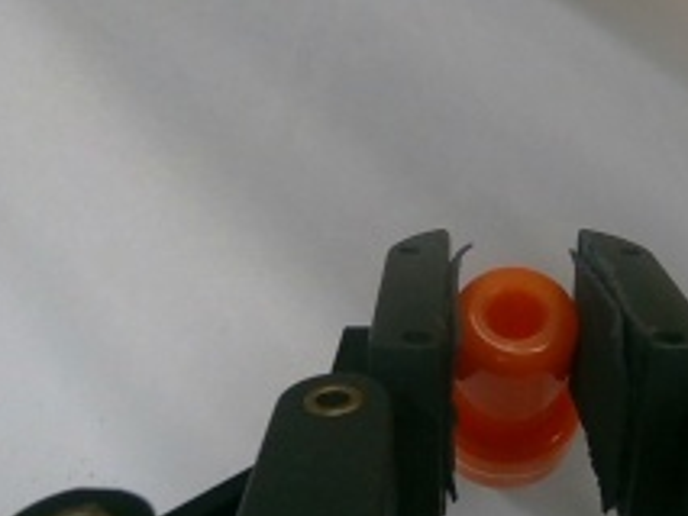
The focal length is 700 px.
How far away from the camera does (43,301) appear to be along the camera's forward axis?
16.4 centimetres

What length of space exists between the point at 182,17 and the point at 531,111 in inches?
3.84

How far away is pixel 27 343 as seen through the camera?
16.0cm

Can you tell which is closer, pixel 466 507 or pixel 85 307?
pixel 466 507

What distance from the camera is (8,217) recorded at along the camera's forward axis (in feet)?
0.574

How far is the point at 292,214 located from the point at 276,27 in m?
0.059

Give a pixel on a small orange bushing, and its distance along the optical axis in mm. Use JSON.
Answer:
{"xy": [515, 372], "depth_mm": 87}

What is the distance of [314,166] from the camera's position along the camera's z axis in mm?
173

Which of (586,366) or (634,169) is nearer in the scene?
(586,366)

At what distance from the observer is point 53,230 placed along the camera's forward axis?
0.172 meters

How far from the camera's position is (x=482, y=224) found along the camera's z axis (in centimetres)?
16.0

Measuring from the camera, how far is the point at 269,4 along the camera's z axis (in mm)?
199

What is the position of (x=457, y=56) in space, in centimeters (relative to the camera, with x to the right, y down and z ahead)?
(3.0, -5.3, 18.4)

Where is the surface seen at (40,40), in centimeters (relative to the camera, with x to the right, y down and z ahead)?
(-7.8, -5.7, 20.0)

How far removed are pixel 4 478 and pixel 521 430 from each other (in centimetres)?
10.4

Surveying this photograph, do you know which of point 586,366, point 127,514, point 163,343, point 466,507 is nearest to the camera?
point 127,514

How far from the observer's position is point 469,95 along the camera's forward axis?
17.8cm

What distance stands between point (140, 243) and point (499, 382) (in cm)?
10.4
